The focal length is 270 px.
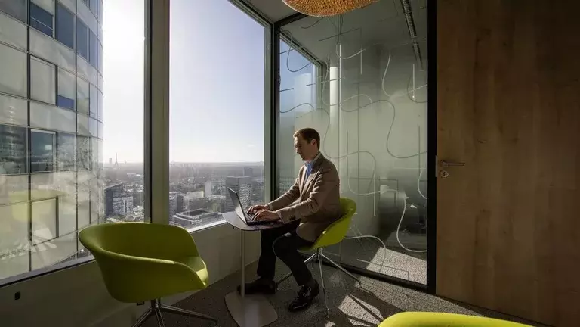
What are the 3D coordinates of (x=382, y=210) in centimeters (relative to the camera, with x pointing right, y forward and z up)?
(89, 262, -45)

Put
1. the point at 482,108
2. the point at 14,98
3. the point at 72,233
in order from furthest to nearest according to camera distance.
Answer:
the point at 482,108 > the point at 72,233 > the point at 14,98

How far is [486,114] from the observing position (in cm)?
204

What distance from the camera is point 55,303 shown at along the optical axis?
152cm

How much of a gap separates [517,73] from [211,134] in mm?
2491

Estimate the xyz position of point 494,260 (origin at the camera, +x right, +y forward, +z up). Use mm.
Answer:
(1529, 2039, -721)

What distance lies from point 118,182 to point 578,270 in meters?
3.17

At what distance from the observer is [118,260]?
1.29 meters

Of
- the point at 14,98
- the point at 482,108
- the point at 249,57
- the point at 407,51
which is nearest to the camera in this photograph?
the point at 14,98

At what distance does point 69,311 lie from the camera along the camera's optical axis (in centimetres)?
158

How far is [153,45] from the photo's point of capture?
2035 millimetres

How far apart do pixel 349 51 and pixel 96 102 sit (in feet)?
7.37

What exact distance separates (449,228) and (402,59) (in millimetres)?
1509

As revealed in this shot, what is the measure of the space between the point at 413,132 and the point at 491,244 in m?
1.04

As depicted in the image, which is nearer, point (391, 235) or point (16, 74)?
point (16, 74)

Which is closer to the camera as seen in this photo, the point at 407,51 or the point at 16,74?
the point at 16,74

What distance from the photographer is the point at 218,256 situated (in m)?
2.55

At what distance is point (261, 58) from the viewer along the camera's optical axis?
3199 mm

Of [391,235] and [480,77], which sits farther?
[391,235]

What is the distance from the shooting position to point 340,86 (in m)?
2.84

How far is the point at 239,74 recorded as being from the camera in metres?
2.90

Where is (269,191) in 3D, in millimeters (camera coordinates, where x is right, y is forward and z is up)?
(-251, 3289, -342)

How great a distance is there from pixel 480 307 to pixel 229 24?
335 cm
